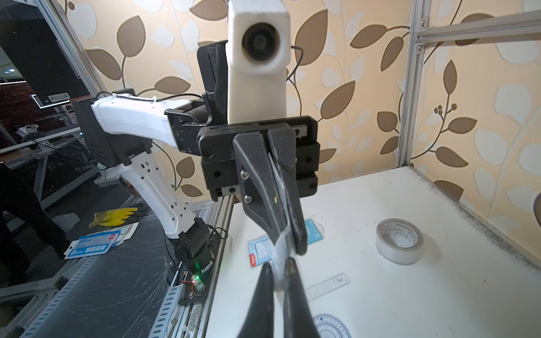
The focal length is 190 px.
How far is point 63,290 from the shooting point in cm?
59.2

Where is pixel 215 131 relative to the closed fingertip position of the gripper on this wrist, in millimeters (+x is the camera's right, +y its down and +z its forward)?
(-48, -75, 54)

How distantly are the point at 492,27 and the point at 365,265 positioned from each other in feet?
1.831

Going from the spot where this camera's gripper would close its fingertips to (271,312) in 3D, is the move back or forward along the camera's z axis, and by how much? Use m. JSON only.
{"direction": "back", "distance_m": 0.029}

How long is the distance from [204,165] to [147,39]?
0.645 meters

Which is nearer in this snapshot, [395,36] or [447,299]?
[447,299]

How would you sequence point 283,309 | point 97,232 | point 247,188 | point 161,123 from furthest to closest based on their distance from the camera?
point 97,232 → point 161,123 → point 247,188 → point 283,309

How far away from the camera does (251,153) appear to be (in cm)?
12.8

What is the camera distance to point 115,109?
28.7cm

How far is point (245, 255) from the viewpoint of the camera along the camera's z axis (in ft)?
1.847

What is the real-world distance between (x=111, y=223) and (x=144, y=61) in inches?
25.85

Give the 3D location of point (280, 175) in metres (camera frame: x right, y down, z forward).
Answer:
(0.004, 0.006, 0.117)

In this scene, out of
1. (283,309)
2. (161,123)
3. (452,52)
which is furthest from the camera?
(452,52)

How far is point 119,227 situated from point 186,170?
0.360 meters

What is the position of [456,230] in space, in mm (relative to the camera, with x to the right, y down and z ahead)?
(463, 155, 481)

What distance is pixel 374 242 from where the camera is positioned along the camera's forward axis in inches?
19.78

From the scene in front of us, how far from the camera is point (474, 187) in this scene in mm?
522

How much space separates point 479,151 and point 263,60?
0.651m

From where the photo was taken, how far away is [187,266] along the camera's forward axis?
507mm

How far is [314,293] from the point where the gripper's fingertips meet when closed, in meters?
0.408

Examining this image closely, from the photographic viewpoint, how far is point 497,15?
15.98 inches

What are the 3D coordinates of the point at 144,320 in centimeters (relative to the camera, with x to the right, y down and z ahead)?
(-31.9, 35.3, 46.0)

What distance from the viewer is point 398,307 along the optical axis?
14.63 inches

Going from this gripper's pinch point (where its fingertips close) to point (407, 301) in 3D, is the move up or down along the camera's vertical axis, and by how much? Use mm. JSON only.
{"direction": "down", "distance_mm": 203}

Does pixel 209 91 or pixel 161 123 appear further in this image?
pixel 161 123

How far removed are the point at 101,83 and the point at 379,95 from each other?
957 millimetres

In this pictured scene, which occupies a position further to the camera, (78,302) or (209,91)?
(78,302)
